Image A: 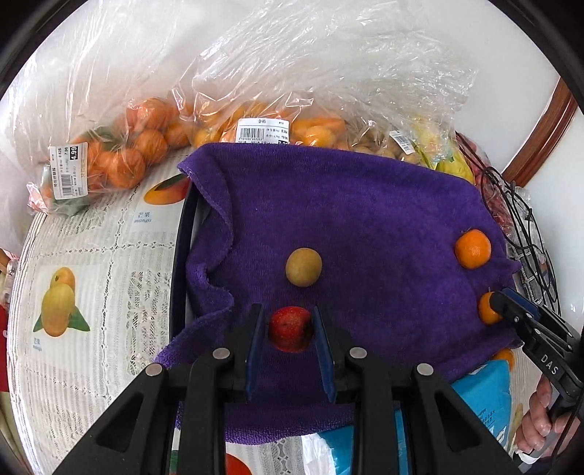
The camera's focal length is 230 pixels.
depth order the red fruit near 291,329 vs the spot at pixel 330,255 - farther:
The spot at pixel 330,255.
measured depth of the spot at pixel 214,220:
15.6 cm.
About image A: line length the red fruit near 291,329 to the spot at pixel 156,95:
25.8 cm.
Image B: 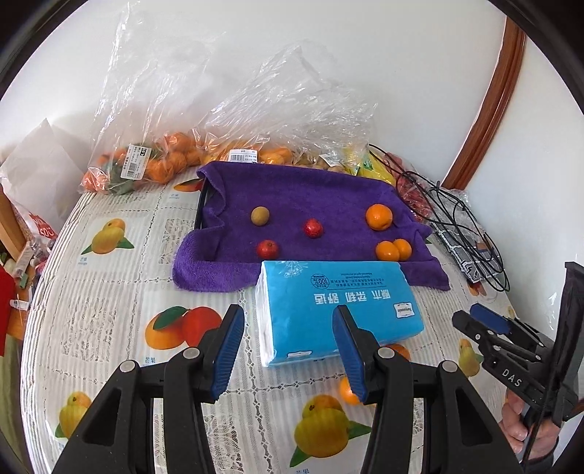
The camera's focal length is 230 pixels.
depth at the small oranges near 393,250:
28.7 cm.
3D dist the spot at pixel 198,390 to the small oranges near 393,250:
29.1 cm.
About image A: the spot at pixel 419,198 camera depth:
22.5 cm.
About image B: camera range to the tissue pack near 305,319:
16.6 cm.
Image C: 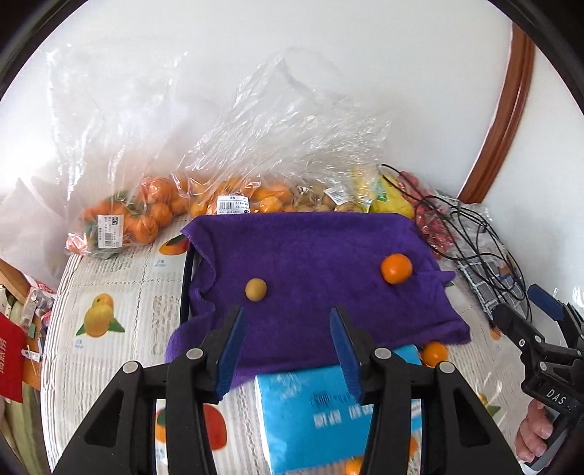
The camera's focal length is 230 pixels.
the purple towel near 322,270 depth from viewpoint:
29.5 cm.
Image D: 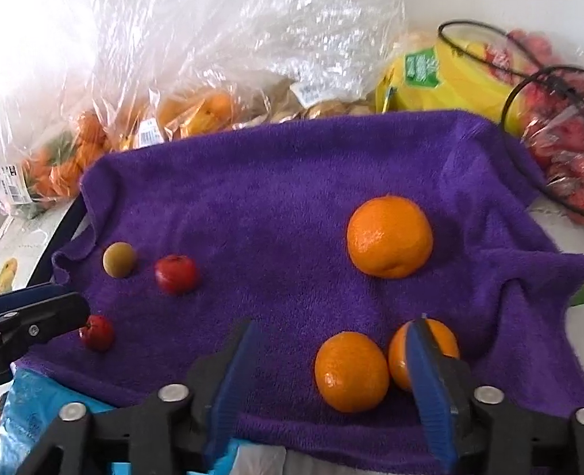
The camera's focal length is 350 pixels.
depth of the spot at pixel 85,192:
28.6 cm.
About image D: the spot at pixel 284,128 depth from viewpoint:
25.4 cm.
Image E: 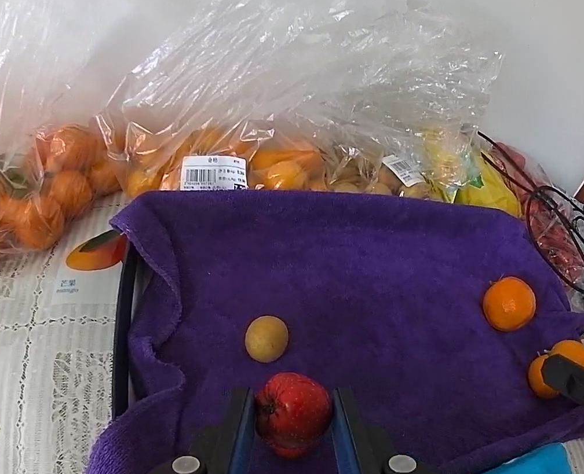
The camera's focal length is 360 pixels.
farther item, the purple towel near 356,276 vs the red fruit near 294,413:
The purple towel.
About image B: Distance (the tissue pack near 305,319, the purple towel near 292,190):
25.6 cm.
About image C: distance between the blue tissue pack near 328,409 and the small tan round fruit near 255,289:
14.7 cm.
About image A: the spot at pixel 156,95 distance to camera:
16.5 cm.
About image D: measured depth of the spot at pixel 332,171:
25.3 cm.
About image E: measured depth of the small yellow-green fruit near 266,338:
18.4 cm.
